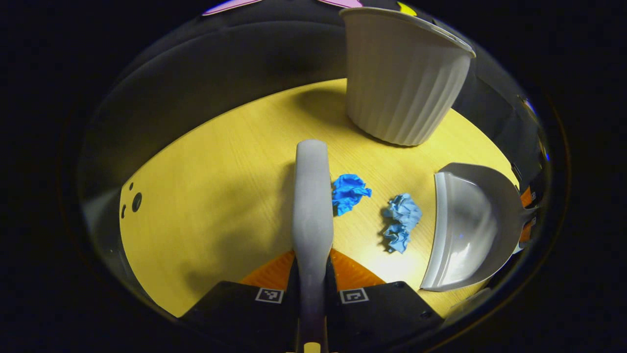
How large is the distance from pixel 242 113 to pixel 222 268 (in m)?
0.328

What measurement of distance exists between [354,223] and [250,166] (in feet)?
0.559

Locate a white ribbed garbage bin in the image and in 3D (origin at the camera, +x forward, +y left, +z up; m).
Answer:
(401,78), at (0.130, -0.109, 0.143)

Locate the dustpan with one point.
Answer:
(465, 225)

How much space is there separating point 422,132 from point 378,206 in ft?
0.523

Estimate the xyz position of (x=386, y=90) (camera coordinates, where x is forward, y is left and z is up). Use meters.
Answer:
(0.162, -0.099, 0.137)

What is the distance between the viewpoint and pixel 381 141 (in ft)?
0.823

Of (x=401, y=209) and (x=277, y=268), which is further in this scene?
(x=401, y=209)

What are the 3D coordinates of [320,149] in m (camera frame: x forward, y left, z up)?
(0.160, -0.007, 0.037)

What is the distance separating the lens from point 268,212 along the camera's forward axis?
0.607 ft

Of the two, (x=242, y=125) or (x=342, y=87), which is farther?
(x=342, y=87)

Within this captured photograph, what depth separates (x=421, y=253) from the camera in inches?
6.03

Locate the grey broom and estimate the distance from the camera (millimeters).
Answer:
[312,196], 132 millimeters

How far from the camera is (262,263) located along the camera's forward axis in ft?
0.499

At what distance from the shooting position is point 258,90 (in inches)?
11.69

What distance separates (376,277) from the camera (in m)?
0.084

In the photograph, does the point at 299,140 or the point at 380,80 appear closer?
the point at 380,80

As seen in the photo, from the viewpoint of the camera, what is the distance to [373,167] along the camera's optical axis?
222 millimetres

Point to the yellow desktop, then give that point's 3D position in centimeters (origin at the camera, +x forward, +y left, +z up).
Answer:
(210, 196), at (19.3, 15.0, -2.7)

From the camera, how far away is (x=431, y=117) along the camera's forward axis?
0.167 metres

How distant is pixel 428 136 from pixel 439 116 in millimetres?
59
